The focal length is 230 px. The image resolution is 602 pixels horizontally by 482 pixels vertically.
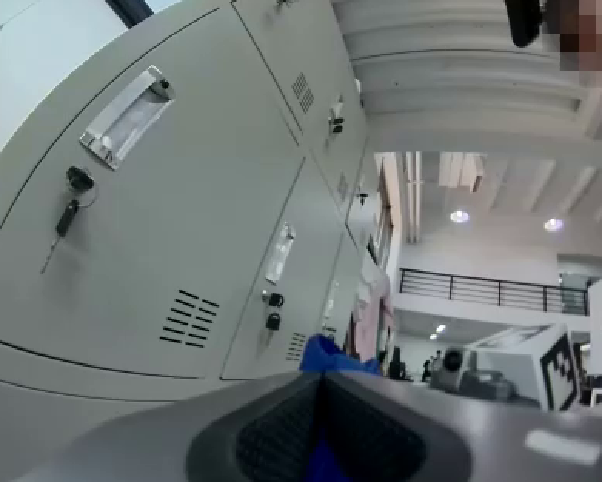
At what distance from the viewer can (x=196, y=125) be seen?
26.4 centimetres

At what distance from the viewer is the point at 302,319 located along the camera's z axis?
537mm

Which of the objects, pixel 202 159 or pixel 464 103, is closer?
pixel 202 159

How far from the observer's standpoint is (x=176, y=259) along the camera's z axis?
10.19 inches

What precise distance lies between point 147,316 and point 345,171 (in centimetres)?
65.0

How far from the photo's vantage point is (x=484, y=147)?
4.578ft

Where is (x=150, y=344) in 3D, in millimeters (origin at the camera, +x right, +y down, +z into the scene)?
(-174, 116, 227)

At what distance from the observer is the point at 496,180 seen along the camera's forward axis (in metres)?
4.34

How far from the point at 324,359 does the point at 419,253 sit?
7.11 metres

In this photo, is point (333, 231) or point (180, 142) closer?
point (180, 142)

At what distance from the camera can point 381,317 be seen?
61.53 inches

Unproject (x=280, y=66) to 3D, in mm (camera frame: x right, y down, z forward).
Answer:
(-41, -332, 389)

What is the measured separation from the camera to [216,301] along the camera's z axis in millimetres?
314

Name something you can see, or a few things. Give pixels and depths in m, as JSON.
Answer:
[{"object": "lockers", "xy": [123, 247], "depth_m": 0.204}]

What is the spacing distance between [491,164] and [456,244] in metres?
2.47

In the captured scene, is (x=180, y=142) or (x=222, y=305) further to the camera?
(x=222, y=305)

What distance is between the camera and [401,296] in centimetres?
639.0

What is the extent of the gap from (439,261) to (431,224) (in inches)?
43.74
